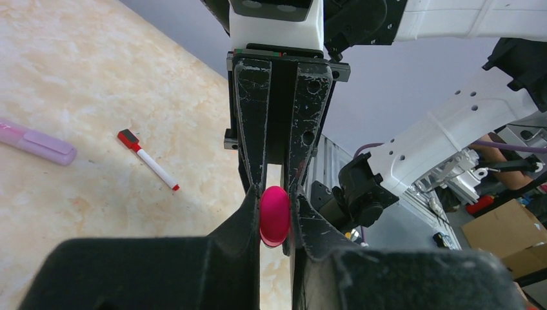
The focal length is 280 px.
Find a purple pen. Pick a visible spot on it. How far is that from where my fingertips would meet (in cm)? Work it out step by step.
Where the fingertips would meet: pixel (278, 191), depth ≈ 14.9 cm
Purple pen: pixel (23, 138), depth ≈ 27.7 cm
Ahead = object depth - fingertip depth = 27.7 - 14.9 = 12.8 cm
Right of the fingertips ≈ -25.6 cm
Down from the fingertips ≈ -3.6 cm
Distance = √(ahead² + right² + down²) = √(12.8² + (-25.6)² + (-3.6)²) = 28.8 cm
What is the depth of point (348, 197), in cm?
42.6
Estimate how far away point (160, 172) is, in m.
0.36
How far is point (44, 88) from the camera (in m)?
0.34
